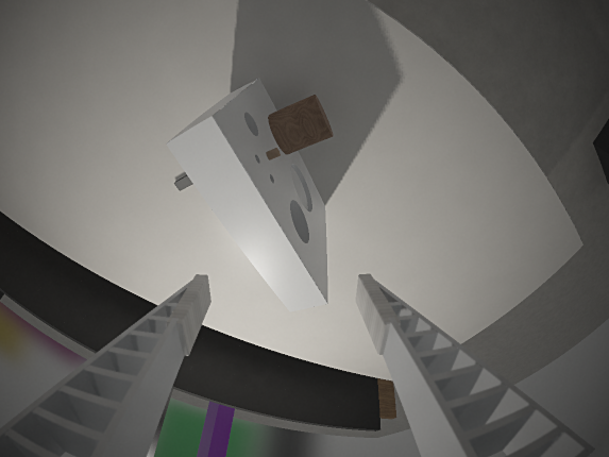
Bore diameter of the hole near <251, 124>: 2.0cm
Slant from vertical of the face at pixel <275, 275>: 90 deg
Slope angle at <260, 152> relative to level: 89 deg
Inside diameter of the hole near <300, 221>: 3.7cm
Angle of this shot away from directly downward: 38 deg
